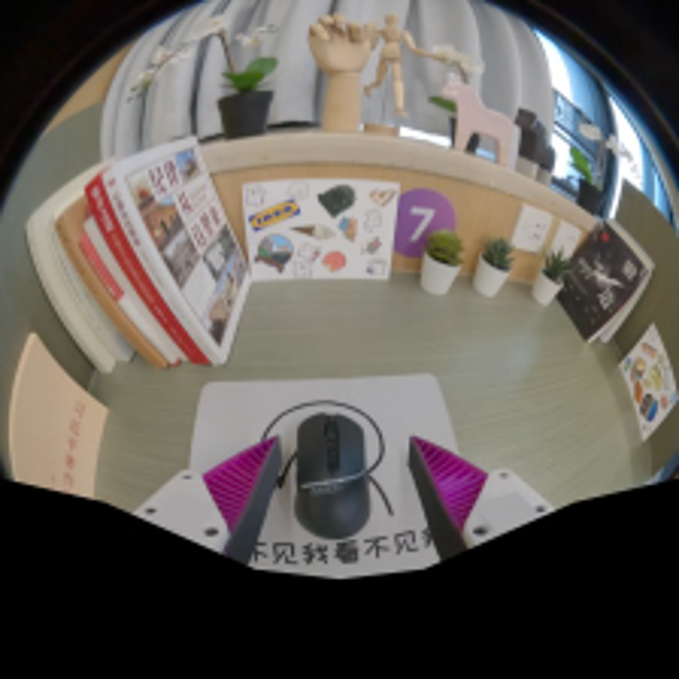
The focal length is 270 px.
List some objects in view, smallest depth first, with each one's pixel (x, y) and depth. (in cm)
- book: [159, 213], 17.5 cm
- black computer mouse: [331, 468], 18.0 cm
- gray mouse pad: [231, 416], 24.0 cm
- purple round sign: [422, 210], 33.5 cm
- white sticker sheet: [295, 228], 33.7 cm
- small white potted plant: [441, 259], 35.2 cm
- small white potted plant: [492, 268], 35.3 cm
- small white potted plant: [556, 268], 35.3 cm

